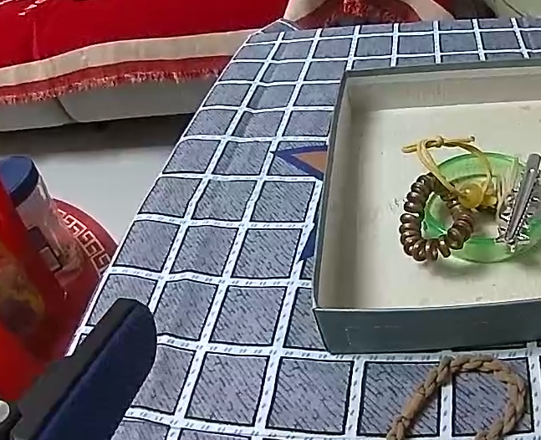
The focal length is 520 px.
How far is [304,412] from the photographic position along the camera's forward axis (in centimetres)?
21.5

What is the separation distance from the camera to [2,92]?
1.303 meters

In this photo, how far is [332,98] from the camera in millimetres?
401

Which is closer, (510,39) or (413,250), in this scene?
(413,250)

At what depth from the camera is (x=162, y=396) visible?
237 millimetres

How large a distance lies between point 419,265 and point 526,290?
0.056 m

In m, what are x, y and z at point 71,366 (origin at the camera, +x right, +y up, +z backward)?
(-0.037, -0.027, -0.088)

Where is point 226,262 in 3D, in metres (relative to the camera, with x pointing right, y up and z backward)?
(-0.026, -0.024, -0.294)

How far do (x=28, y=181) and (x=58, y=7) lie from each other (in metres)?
0.906

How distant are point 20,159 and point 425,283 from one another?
19.02 inches

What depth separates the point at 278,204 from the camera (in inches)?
12.61

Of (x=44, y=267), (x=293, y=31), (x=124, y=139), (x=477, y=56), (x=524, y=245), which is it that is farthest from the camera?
(x=124, y=139)

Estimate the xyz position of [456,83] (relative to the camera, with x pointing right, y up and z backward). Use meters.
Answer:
(0.133, 0.098, -0.344)

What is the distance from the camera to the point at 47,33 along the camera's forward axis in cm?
120.6

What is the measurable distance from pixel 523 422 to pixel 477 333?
4.5 centimetres

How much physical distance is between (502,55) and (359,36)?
14.4 cm

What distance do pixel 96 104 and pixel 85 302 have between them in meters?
0.857

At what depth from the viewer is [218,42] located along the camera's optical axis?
41.82 inches

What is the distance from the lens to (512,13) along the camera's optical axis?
670 millimetres

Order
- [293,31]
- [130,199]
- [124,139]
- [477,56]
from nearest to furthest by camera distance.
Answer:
[477,56] < [293,31] < [130,199] < [124,139]

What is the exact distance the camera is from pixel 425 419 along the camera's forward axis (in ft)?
0.653

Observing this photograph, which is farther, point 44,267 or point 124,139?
point 124,139

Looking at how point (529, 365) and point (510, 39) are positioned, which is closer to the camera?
point (529, 365)
